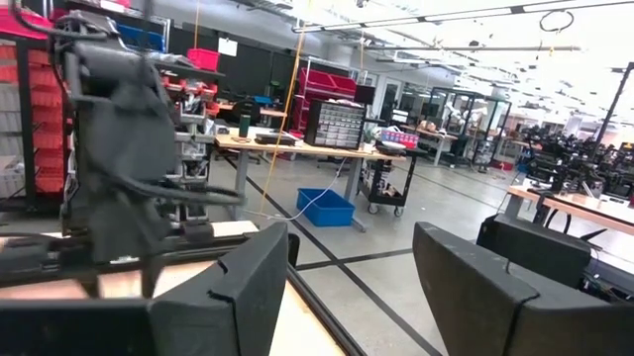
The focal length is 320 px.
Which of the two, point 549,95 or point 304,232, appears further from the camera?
point 549,95

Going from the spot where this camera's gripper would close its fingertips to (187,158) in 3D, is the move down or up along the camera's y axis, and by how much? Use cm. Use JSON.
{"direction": "up", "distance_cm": 16.0}

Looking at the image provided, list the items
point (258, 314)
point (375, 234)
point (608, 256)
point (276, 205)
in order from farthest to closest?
point (276, 205) > point (375, 234) > point (608, 256) > point (258, 314)

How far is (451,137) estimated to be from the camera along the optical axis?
5690mm

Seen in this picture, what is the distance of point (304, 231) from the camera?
2.881 m

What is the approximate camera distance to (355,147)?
2.956 meters

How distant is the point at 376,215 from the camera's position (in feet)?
11.824

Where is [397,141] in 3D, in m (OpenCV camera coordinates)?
(0.801, -0.379, 3.244)

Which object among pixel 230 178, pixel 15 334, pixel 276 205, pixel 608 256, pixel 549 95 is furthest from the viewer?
pixel 549 95

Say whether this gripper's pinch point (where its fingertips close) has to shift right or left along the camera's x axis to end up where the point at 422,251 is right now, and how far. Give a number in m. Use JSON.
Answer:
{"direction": "right", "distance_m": 0.021}

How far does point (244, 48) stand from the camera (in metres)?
4.933

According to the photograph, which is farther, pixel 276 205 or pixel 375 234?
pixel 276 205

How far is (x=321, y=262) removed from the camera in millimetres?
2428

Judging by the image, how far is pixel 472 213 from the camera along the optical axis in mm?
4237

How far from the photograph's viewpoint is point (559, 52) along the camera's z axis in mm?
4830

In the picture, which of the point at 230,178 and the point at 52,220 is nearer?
the point at 52,220

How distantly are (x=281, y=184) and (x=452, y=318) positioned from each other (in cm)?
402.1

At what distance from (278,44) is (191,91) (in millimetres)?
3767

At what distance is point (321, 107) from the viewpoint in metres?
2.729

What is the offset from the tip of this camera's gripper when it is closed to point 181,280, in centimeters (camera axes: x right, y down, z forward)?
(-28.1, 18.1, 51.6)

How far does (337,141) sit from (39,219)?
2.310 meters

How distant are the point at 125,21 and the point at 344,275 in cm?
356.2

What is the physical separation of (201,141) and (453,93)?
15.956ft

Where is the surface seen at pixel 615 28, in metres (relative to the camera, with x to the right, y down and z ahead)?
(3.824, -1.949, 4.086)

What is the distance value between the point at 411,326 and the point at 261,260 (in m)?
2.090

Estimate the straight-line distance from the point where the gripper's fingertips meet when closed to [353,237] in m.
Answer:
2.894

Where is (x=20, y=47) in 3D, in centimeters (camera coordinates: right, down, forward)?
(-184.6, -81.2, 195.6)
